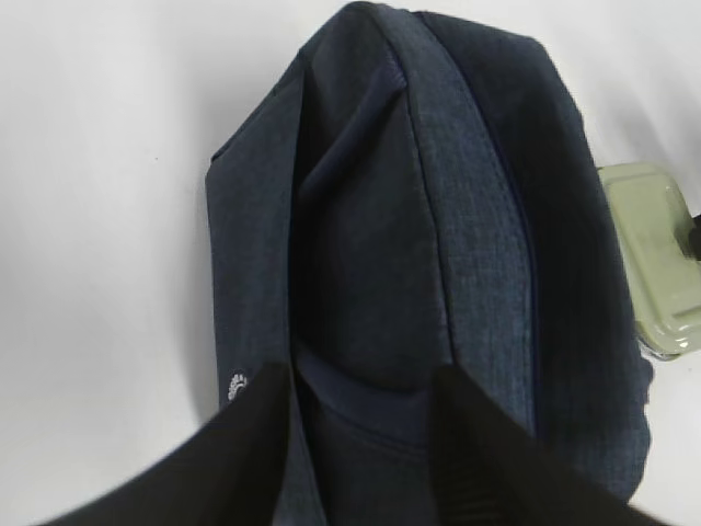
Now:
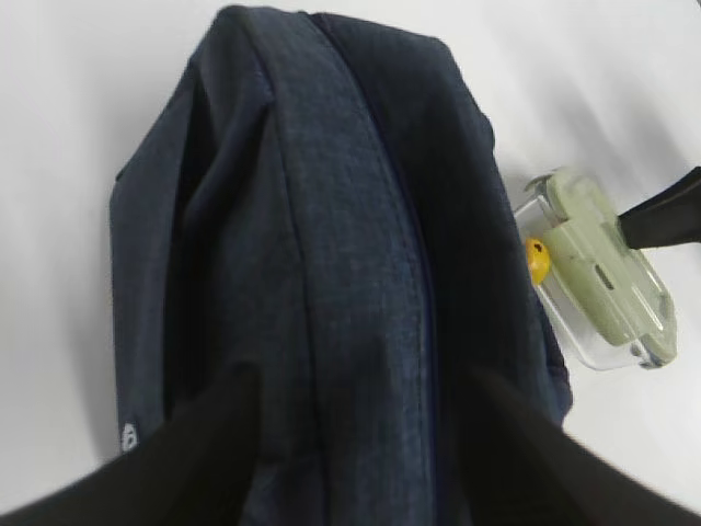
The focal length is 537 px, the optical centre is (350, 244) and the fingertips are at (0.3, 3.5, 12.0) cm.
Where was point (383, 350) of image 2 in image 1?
[499, 309]
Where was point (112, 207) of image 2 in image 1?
[208, 185]
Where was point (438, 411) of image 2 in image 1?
[538, 370]
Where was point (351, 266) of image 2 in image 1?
[474, 233]
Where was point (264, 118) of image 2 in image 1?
[394, 102]
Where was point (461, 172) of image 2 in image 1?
[559, 161]
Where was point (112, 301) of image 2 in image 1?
[212, 271]
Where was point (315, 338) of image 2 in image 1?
[449, 290]
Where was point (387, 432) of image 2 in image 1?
[502, 379]
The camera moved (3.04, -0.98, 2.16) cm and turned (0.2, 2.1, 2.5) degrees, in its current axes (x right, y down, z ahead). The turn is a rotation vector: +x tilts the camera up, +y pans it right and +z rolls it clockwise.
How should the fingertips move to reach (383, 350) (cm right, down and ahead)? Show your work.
Same point in image 1: (499, 309)
Lens distortion: small
With the camera's turn undone = (499, 309) rotated by (-0.2, -2.1, -2.5) degrees = (481, 304)
Parallax in x = 481 - 383 = 98 px
Pixels from centre = 481 - 350 = 131 px
Depth = (focal length * move right - pixels from centre * move ahead) / parallax = (537 * 3.04 - 131 * 2.16) / 98 = (1632.48 - 282.96) / 98 = 1349.52 / 98 = 13.8 cm
Right of the camera = (x - centre x) * depth / focal length = (383 - 350) * 13.8 / 537 = 0.8 cm
Down from the camera = (y - centre y) * depth / focal length = (350 - 244) * 13.8 / 537 = 2.7 cm
From the fingertips = (right, down, depth) - fingertips = (0.8, 2.7, 13.8) - (0.3, 3.5, 12.0) = (0.5, -0.8, 1.8) cm
Between the fingers? no
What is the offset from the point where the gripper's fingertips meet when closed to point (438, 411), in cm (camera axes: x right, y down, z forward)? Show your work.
Same point in image 1: (538, 370)
Lens distortion: small
With the camera's turn undone = (538, 370) rotated by (-0.2, -2.1, -2.5) degrees = (522, 363)
Parallax in x = 522 - 438 = 84 px
Pixels from centre = 522 - 350 = 172 px
Depth = (focal length * move right - pixels from centre * move ahead) / parallax = (537 * 3.04 - 172 * 2.16) / 84 = (1632.48 - 371.52) / 84 = 1260.96 / 84 = 15.0 cm
Right of the camera = (x - centre x) * depth / focal length = (438 - 350) * 15.0 / 537 = 2.5 cm
Down from the camera = (y - centre y) * depth / focal length = (411 - 244) * 15.0 / 537 = 4.7 cm
From the fingertips = (right, down, depth) - fingertips = (2.5, 4.7, 15.0) - (0.3, 3.5, 12.0) = (2.2, 1.2, 3.0) cm
Between the fingers? no
